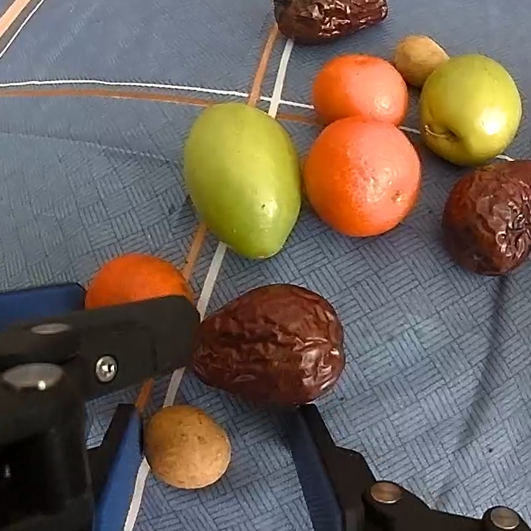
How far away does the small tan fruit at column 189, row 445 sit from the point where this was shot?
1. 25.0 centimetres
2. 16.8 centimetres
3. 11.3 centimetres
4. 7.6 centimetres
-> 3. 11.3 centimetres
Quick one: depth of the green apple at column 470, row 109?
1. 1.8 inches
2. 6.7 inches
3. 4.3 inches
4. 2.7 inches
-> 3. 4.3 inches
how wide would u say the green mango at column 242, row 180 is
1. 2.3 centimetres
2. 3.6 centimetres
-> 2. 3.6 centimetres
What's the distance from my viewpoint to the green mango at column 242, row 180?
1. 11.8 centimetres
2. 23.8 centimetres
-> 1. 11.8 centimetres
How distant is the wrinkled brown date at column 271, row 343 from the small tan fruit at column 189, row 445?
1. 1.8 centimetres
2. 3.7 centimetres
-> 2. 3.7 centimetres
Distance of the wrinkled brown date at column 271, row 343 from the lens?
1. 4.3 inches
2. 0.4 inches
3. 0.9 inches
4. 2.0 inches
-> 1. 4.3 inches
